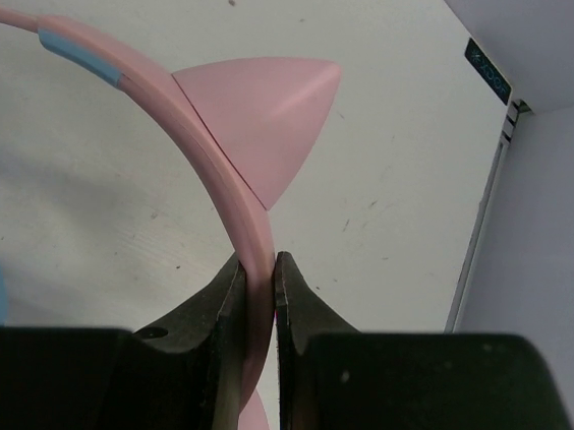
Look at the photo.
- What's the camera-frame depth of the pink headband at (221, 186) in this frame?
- 10.9 centimetres.
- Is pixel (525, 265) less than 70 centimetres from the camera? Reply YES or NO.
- YES
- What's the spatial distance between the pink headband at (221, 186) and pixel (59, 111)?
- Approximately 22.1 centimetres.
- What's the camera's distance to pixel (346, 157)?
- That's 40.2 centimetres.
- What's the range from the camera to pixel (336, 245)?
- It's 39.0 centimetres away.
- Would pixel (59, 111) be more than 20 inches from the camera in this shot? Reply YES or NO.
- NO
